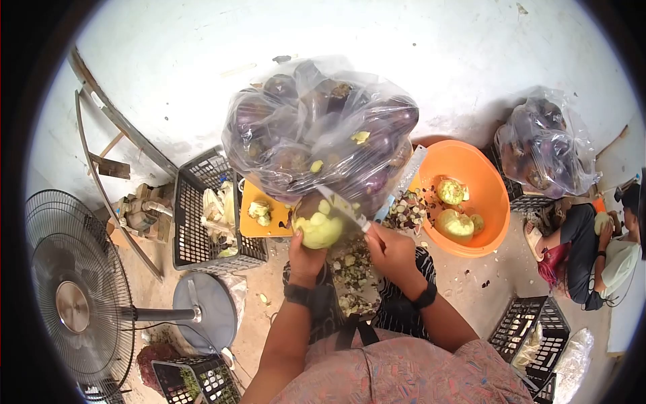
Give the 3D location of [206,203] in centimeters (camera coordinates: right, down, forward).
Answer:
(-68.3, -5.4, 88.2)

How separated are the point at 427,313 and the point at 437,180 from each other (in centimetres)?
78.2

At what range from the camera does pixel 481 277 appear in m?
0.777

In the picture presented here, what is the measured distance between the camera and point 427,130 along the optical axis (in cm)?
85.5

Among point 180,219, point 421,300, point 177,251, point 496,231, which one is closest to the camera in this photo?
point 421,300

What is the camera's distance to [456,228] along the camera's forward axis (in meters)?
0.719

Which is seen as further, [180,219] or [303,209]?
[180,219]

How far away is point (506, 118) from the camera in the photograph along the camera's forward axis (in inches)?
27.10

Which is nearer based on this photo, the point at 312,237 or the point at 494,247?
the point at 312,237

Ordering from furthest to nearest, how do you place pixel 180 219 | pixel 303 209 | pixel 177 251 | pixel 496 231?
pixel 496 231, pixel 180 219, pixel 177 251, pixel 303 209

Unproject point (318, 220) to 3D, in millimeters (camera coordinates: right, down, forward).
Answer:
(-42, 12, 369)

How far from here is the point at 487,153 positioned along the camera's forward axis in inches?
35.98

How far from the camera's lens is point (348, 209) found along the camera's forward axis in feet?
1.181

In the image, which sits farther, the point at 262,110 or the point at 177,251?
the point at 177,251

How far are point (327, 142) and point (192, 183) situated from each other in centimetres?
80.0

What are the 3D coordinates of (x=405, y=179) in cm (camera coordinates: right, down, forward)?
(20.0, -10.7, 62.1)

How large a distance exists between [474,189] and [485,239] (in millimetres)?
273

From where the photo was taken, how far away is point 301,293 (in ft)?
1.251

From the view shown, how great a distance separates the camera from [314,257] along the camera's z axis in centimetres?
42.2

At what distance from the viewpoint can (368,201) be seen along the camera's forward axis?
53.2 cm

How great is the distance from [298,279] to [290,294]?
3.5 cm

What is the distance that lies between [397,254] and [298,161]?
0.259 m

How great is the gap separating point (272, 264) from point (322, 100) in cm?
69.0
